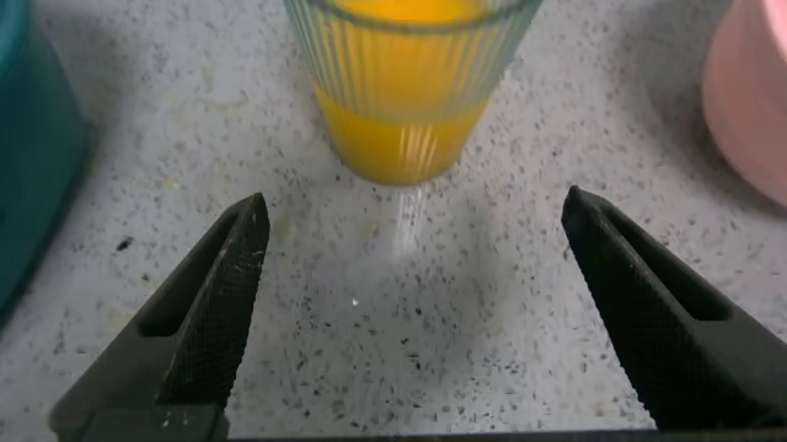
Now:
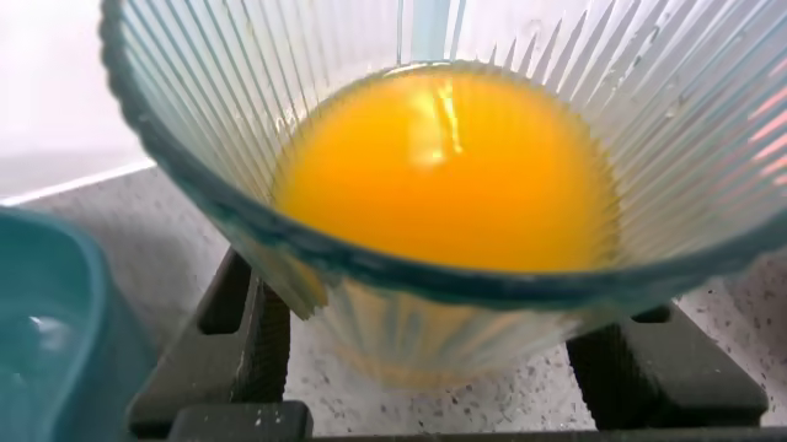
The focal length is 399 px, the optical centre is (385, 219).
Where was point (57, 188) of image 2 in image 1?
out of view
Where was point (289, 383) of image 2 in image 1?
[241, 156]
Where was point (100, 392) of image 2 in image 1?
[30, 100]
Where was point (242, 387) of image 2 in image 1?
on the gripper
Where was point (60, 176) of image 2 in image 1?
out of view
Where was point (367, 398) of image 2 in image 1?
[322, 167]
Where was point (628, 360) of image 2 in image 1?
on the gripper
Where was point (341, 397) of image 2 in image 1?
[295, 167]
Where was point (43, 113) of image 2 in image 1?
out of view
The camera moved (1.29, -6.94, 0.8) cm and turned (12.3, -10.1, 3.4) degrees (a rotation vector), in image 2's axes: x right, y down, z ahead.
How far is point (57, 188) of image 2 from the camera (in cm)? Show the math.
Same point in image 1: out of view, so can't triangulate
Depth by eye ≈ 31.8 cm
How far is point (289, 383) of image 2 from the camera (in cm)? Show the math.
Same point in image 1: (241, 156)
Lens distortion: small
Corrected for the turn = (241, 156) rotated by (-12.3, 10.1, -3.4) degrees = (317, 249)
Parallax in y = 249 - 383 = -134 px
Pixels from centre = 249 - 219 = 30 px
Depth = (focal length × move down - pixels from centre × move ahead) / parallax = (399 × (-6.94) - 30 × 0.8) / (-134) = (-2769.06 - 24) / (-134) = -2793.06 / (-134) = 20.8 cm
